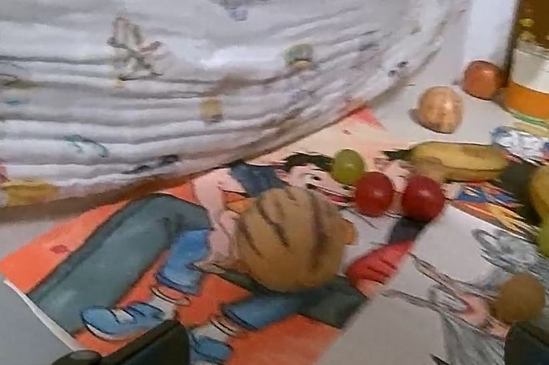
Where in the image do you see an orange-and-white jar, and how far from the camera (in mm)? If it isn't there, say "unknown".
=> column 537, row 81, 659mm
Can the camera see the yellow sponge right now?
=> no
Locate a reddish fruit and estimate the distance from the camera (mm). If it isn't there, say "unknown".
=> column 481, row 79, 724mm
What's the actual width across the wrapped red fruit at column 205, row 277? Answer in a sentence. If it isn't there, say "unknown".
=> unknown
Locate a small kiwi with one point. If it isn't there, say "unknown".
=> column 519, row 298
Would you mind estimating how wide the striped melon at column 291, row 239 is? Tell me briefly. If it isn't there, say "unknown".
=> About 53mm.
